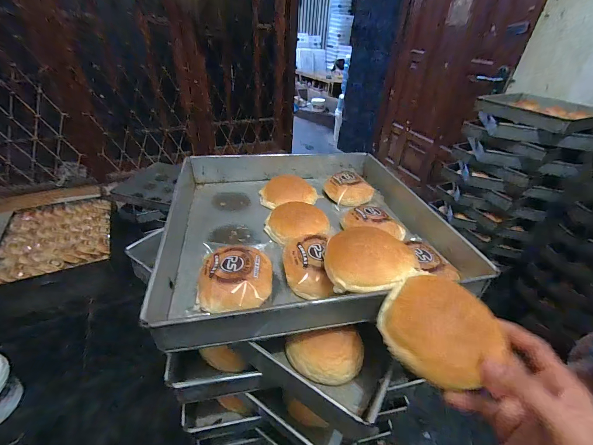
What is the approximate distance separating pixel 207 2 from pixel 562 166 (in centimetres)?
196.0

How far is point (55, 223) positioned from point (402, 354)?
185.3 centimetres

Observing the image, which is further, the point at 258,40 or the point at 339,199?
the point at 258,40

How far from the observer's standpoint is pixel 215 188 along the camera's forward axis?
0.605 meters

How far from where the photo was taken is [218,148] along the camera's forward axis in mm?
1953

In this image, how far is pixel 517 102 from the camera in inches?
58.78

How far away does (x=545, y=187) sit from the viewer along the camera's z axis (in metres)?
1.313

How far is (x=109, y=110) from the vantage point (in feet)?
5.391

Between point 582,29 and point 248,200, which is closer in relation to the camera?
point 248,200

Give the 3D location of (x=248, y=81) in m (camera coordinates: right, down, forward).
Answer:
(-0.323, -0.953, 1.886)

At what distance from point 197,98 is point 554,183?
198.0 centimetres

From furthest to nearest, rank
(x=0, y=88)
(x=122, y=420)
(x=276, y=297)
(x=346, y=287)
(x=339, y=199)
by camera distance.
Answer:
(x=0, y=88)
(x=122, y=420)
(x=339, y=199)
(x=276, y=297)
(x=346, y=287)

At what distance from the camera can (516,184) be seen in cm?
134.7

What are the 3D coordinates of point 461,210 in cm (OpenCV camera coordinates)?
(90.8, -6.6, 153.3)

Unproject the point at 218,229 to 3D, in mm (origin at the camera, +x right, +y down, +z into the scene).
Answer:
(-137, 12, 487)

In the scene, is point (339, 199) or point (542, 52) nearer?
point (339, 199)

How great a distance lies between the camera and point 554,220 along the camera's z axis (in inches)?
51.13

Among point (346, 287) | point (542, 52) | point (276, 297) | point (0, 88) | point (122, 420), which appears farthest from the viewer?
point (542, 52)

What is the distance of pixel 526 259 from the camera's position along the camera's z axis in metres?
1.416

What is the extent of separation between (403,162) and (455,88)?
2.071 feet

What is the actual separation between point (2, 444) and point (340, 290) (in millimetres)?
1342

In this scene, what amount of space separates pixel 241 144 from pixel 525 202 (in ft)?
5.616

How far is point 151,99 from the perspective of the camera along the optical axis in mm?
1667
